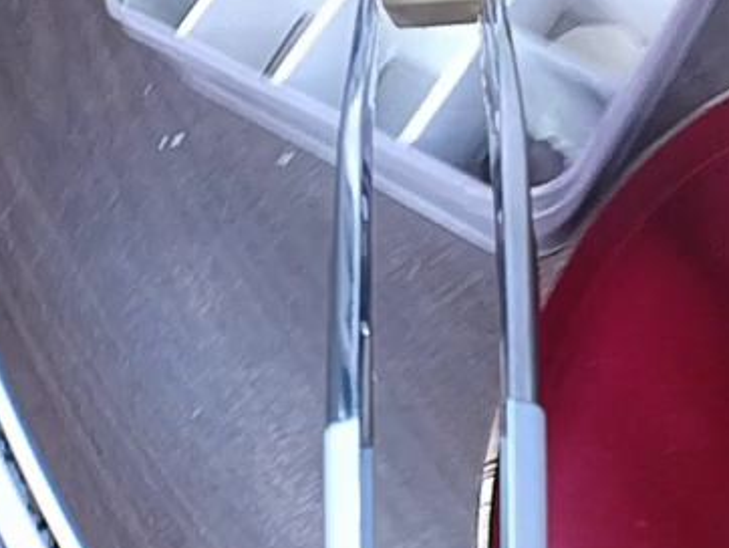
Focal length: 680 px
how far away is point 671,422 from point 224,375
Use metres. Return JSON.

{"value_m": 0.151}

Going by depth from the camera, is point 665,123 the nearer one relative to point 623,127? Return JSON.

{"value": false}

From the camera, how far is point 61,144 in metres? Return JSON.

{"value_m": 0.288}

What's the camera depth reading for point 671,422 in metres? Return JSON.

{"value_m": 0.188}

